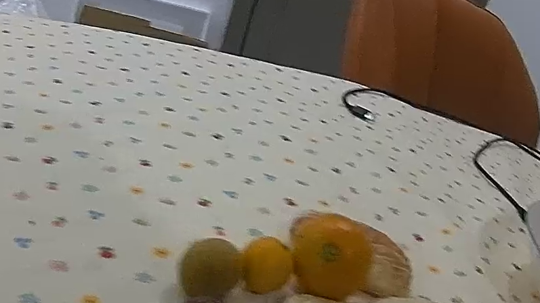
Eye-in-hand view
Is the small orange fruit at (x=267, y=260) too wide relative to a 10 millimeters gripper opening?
Yes.
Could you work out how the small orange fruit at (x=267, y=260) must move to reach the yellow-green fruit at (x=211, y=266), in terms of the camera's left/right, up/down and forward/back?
24 millimeters left, then 1 millimeter down, then 12 millimeters back.
